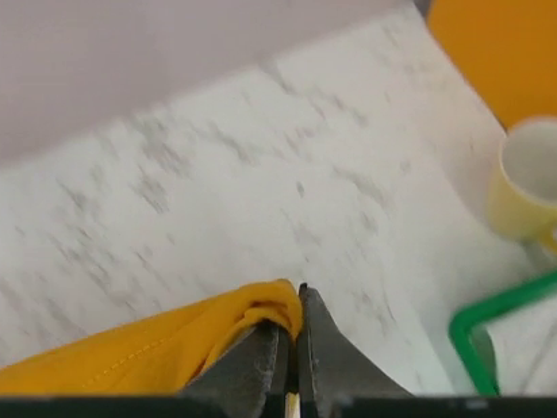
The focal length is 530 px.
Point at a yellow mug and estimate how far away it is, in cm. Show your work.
Pixel: (549, 171)
Edges: (539, 242), (552, 116)
Apparent size = sqrt((552 - 539)^2 + (242 - 116)^2) = 127 px
Actual size: about 11.3 cm
Distance from the camera = focal length * actual size / apparent size = 530 * 11.3 / 127 = 47.2 cm
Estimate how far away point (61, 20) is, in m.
0.48
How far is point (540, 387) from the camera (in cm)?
43.1
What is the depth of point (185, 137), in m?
0.59
